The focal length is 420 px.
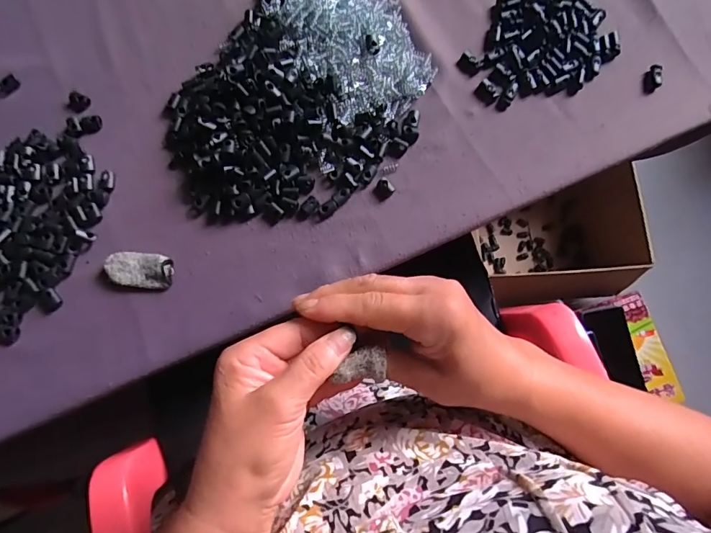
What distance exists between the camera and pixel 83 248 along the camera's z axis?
338 millimetres

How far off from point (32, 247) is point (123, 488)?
21.0 cm

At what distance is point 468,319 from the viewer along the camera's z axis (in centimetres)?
23.5

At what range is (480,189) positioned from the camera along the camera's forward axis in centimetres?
35.9

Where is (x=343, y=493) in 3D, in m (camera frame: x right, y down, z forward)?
(-0.007, 0.140, 0.258)

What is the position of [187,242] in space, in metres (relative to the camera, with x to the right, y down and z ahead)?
(-0.138, -0.020, 0.344)

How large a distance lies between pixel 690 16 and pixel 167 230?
0.540 meters

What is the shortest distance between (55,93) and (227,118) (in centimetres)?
16.4

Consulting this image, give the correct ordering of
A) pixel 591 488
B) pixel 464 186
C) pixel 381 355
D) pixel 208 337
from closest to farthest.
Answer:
pixel 591 488
pixel 381 355
pixel 208 337
pixel 464 186

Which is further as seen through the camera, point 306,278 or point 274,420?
point 306,278

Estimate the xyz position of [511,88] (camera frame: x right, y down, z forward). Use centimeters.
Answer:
(14.0, -16.0, 37.7)

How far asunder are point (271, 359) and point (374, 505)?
10.6cm

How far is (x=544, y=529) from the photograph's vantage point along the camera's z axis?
175 mm

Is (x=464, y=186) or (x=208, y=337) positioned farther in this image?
(x=464, y=186)

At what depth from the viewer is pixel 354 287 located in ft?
0.840

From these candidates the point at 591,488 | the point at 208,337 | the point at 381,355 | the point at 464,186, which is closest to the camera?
the point at 591,488

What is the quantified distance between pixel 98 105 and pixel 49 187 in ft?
0.275

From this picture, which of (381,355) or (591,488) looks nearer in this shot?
(591,488)

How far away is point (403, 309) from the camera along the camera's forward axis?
23.5 centimetres

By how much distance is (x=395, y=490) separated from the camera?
0.251m

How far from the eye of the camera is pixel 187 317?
1.078 feet

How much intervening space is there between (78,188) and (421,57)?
0.318m

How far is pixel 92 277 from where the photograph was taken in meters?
0.335
